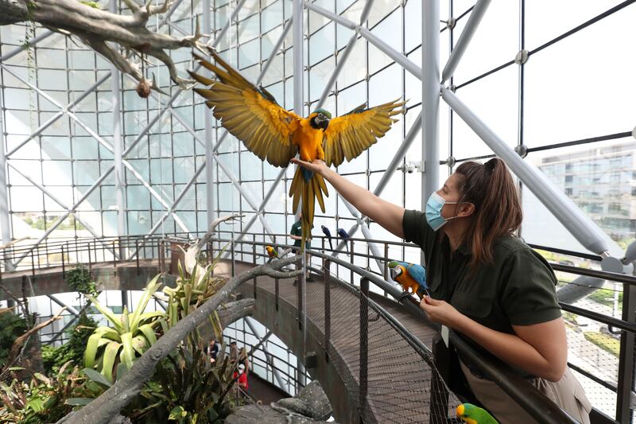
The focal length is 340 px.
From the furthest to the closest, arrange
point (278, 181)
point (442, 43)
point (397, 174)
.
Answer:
1. point (278, 181)
2. point (397, 174)
3. point (442, 43)

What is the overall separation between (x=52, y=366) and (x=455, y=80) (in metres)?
8.14

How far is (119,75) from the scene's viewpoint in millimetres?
13016

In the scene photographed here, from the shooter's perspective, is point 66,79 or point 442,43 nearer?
point 442,43

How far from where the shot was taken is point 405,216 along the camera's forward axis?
1.14m

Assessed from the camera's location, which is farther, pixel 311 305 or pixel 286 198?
pixel 286 198

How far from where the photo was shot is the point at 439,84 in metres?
3.80

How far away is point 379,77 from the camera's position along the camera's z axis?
6.48m

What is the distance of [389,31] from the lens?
6.08 meters

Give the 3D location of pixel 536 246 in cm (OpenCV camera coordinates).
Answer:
(221, 35, 342)

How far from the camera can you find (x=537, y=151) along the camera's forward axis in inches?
132

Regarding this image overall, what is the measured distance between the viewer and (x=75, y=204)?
13.0 m

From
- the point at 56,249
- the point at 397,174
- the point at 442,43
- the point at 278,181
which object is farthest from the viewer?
the point at 56,249

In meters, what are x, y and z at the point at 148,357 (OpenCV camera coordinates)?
(-1.42, 1.21, 2.82)

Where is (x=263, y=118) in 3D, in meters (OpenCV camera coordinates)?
(-0.29, -0.50, 1.80)

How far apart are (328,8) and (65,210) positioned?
1220cm

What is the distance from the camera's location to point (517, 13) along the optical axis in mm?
3520

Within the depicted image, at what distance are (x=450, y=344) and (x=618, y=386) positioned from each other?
108 centimetres

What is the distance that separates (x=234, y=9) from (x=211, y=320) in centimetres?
1046

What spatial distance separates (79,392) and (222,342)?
1463 millimetres

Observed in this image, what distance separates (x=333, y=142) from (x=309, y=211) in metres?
0.51

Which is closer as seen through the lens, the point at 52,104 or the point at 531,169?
the point at 531,169

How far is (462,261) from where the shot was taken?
911mm
